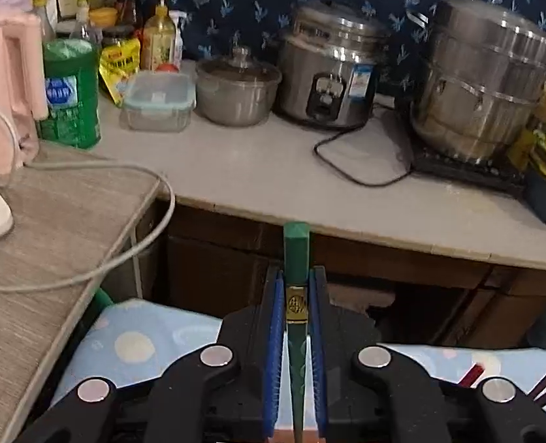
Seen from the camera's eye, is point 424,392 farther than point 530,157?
No

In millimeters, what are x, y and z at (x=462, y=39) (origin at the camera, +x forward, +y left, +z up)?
(646, -360, 340)

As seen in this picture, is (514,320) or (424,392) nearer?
(424,392)

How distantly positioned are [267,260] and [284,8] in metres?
0.663

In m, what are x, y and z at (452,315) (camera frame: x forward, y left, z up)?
(0.928, -0.448, -0.248)

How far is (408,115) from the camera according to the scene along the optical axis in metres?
0.923

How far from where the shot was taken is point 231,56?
0.812m

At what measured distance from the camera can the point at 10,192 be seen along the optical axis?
512 mm

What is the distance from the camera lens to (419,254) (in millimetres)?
765

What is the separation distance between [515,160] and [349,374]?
0.957 metres

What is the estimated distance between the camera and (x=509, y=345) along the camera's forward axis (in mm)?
993

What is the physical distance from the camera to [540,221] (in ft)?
2.398

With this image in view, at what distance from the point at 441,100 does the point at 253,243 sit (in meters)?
0.481

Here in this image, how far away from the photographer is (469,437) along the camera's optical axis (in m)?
0.065

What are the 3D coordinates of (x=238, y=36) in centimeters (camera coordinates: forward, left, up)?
(106.4, 10.4, 52.6)

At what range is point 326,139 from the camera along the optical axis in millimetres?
844

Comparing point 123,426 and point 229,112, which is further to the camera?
point 229,112

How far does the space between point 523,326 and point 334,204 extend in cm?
71.4

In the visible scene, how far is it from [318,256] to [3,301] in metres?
0.570

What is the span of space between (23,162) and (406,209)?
26.18 inches

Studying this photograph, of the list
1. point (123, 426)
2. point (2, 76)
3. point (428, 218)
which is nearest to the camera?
point (123, 426)

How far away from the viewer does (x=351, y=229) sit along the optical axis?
0.628 metres

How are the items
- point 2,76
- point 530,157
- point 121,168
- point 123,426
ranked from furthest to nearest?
point 530,157 > point 121,168 > point 2,76 > point 123,426
